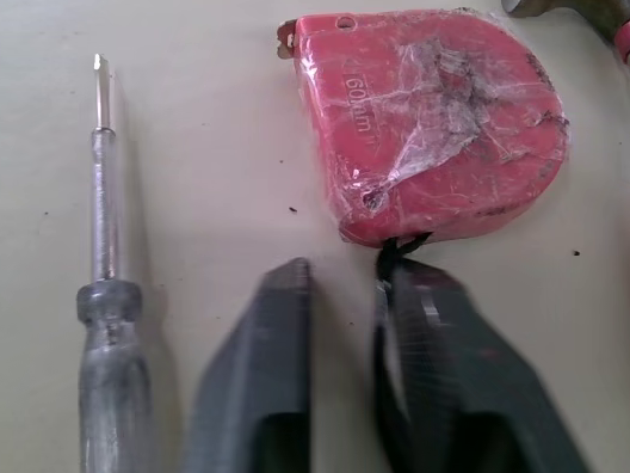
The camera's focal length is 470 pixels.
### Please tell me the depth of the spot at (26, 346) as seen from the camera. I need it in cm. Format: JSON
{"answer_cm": 9}

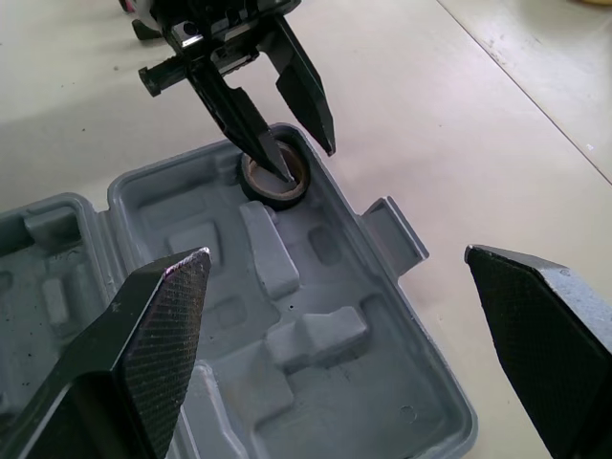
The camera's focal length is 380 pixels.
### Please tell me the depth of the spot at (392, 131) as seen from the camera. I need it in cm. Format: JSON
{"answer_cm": 26}

